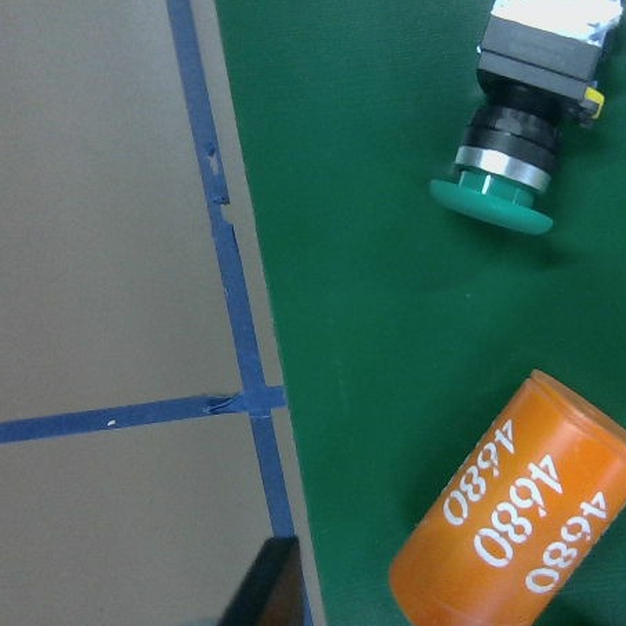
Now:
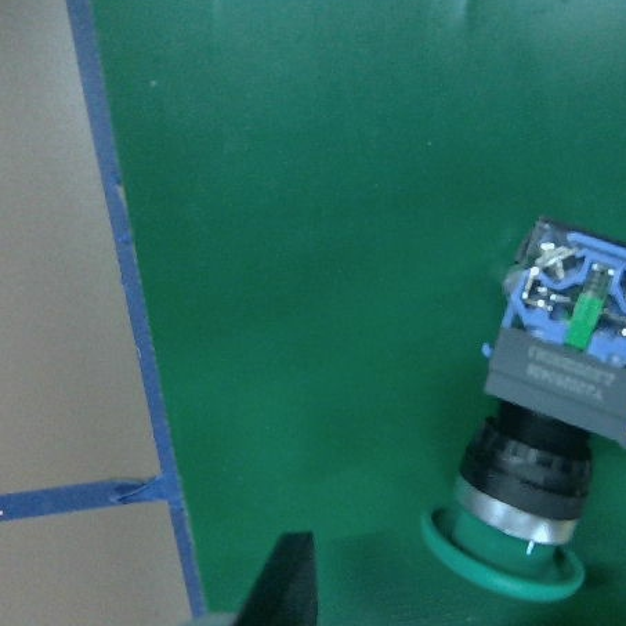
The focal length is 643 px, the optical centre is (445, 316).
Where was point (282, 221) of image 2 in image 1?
[360, 182]
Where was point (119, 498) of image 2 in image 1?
[210, 409]
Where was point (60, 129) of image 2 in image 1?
[162, 109]
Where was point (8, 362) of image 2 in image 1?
[120, 300]
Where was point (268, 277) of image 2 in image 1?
[349, 224]
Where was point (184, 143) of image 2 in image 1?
[288, 123]
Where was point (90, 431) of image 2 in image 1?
[186, 356]
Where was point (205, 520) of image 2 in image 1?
[301, 405]
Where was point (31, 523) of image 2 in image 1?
[137, 430]
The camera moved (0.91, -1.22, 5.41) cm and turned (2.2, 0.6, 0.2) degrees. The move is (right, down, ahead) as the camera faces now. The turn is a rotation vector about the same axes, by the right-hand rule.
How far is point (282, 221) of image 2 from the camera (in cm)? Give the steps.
Same point in image 1: (360, 182)
Lens distortion: small
With the camera's turn undone = (360, 182) rotated by (-2.2, -0.6, -0.2) degrees = (353, 208)
Disparity in x = 353 - 282 = 71 px
Pixels from centre = 353 - 445 = -92 px
Depth = (focal length · move right - pixels from centre · move ahead) / disparity = (643 · 0.91 - (-92) · 5.41) / 71 = (585.13 - (-497.72)) / 71 = 1082.85 / 71 = 15.3 cm
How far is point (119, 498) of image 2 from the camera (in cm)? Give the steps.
Same point in image 1: (210, 409)
Lens distortion: small
With the camera's turn undone = (210, 409) rotated by (-2.2, -0.6, -0.2) degrees = (201, 436)
Disparity in x = 201 - 119 = 82 px
Pixels from centre = 201 - 445 = -244 px
Depth = (focal length · move right - pixels from centre · move ahead) / disparity = (643 · 0.91 - (-244) · 5.41) / 82 = (585.13 - (-1320.04)) / 82 = 1905.17 / 82 = 23.2 cm
